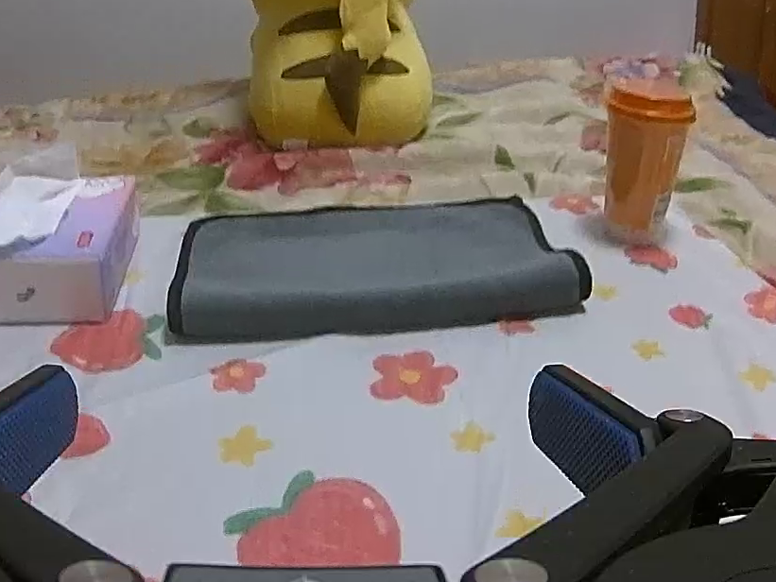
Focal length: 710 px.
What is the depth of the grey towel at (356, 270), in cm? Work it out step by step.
Physical size ≈ 29.4 cm
Opposite edges: (170, 283), (583, 256)
Apparent size = √((583 − 170)² + (283 − 256)²) = 414 px
Distance = focal length × physical size / apparent size = 710 × 29.4 / 414 = 50.4 cm
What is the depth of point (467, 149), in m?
0.83
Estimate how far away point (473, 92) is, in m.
1.04
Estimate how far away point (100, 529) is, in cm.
30.4
